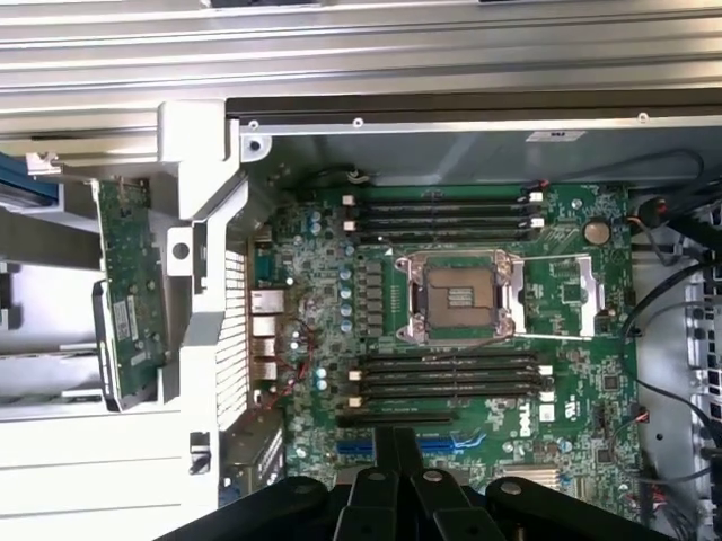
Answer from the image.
how far between the motherboard seen at (563, 283) and the point at (411, 211)
Report lengths in cm. Roughly is fine.
=> 14
which one is more distant the point at (411, 211) or the point at (538, 111)
=> point at (411, 211)
In this photo, does the point at (645, 461) lie less than 20 cm from the point the shot was taken from? Return a boolean.
=> False
Guess how far the point at (264, 60) is from the lens. Report lengths in cm. Roughly is fine.
=> 39
What's the distance from my viewpoint to the motherboard seen at (563, 283) (cm)? Roughly is fine.
=> 36
Tell me how far into the scene the point at (24, 284) sits, measured from the camera. Report lengths in cm. Roughly is fine.
=> 37
distance from camera to the point at (245, 214) (cm)? Roughly is fine.
=> 26
